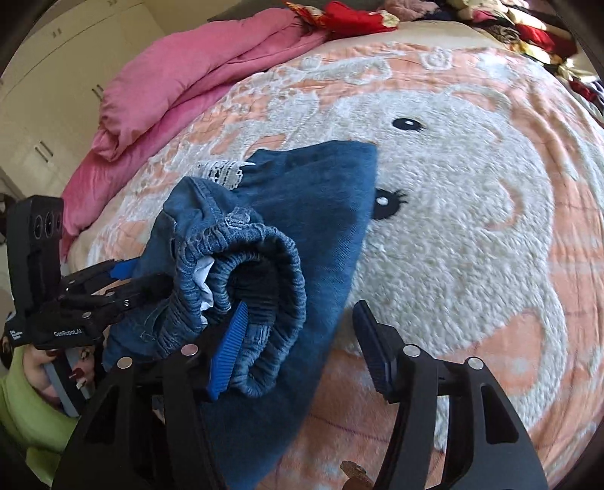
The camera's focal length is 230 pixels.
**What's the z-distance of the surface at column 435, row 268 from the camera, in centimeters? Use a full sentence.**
The range from the camera to the surface at column 435, row 268 is 10.7 cm.

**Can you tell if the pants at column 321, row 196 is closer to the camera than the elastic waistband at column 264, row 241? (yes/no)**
No

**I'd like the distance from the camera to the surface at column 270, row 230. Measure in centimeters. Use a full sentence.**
Looking through the camera, the surface at column 270, row 230 is about 9.2 cm away.

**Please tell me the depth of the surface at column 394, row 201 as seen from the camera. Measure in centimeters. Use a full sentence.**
The range from the camera to the surface at column 394, row 201 is 13.6 cm.

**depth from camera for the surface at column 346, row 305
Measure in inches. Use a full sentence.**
The surface at column 346, row 305 lies at roughly 4.7 in from the camera.

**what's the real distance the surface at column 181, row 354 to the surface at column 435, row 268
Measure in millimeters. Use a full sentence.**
In the real scene, the surface at column 181, row 354 and the surface at column 435, row 268 are separated by 124 mm, point to point.

